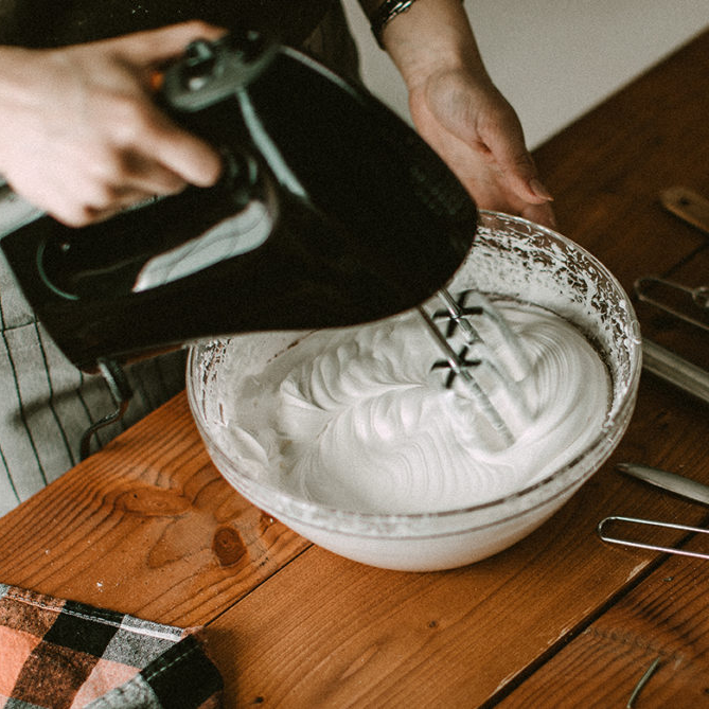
> closest to cam between the surface at (155,326) and the surface at (676,71)?
1: the surface at (676,71)
2: the surface at (155,326)
2
> Distance of the hand mixer near (258,227) from the lens?
1: 79.2 in
2: 21.8 in
3: 151.1 in
4: 41.6 in
2
> how far away is the hand mixer near (258,227) from the surface at (676,71)
1: 42.2 in
2: 21.0 in
3: 29.8 in
2
> So how far away from us is the surface at (111,258) in this picture?
1: 2.9 in
2: 5.7 in
3: 22.9 in
4: 11.4 in
3
